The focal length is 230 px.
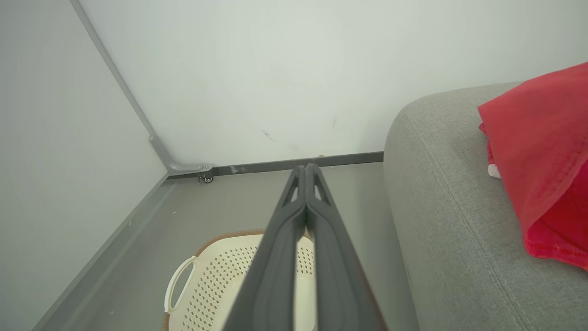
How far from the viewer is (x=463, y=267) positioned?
226 mm

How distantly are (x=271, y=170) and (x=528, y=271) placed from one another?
84.1 cm

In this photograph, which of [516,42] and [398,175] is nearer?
[398,175]

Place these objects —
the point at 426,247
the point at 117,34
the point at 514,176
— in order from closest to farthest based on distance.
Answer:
1. the point at 514,176
2. the point at 426,247
3. the point at 117,34

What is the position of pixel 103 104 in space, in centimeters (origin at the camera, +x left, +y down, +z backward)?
(64.1, -20.4, -74.8)

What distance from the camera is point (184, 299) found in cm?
45.6

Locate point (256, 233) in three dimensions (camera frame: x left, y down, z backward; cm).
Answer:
(8.6, 15.9, -52.6)

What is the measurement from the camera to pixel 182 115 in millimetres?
879

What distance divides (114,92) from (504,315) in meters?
1.085

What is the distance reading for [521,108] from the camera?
22.2 centimetres

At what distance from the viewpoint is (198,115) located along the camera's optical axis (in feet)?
2.852

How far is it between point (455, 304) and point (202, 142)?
93.2cm

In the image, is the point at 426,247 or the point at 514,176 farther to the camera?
the point at 426,247

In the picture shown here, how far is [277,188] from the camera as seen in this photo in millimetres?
873

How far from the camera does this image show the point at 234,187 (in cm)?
93.2

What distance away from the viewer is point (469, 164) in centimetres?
28.4

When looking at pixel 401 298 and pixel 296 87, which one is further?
pixel 296 87

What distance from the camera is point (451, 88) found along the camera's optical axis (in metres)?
0.672

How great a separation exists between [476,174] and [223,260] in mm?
544

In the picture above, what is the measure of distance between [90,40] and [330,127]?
0.863 m

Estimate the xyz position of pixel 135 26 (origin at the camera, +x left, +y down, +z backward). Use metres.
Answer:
(0.509, -0.446, -0.709)

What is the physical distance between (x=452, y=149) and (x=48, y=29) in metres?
1.037

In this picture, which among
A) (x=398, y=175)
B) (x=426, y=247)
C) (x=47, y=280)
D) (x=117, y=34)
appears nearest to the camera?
(x=426, y=247)
